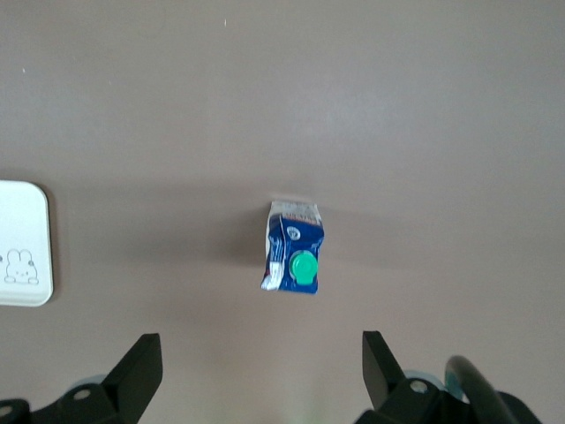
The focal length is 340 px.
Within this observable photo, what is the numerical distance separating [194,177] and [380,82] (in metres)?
0.333

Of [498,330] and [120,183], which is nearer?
[120,183]

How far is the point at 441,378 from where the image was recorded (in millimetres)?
635

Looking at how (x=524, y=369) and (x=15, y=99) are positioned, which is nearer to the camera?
(x=15, y=99)

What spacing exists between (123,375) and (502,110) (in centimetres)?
62.5

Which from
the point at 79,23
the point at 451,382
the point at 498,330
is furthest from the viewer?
the point at 498,330

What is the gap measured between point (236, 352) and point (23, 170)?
48.0cm

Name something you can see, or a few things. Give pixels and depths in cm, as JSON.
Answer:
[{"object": "carton", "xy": [294, 247], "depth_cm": 39.3}]

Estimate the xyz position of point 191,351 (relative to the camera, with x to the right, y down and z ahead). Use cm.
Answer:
(-17.2, 25.3, 62.5)

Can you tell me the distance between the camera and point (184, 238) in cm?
58.4

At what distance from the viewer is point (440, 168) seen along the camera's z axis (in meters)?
0.558

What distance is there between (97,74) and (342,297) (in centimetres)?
54.5

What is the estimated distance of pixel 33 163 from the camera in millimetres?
560

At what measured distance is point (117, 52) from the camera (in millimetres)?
527

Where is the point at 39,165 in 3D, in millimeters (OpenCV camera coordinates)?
(-406, -79, 560)

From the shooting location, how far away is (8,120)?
0.547 m

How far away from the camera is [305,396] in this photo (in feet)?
2.110

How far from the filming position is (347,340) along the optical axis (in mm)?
620
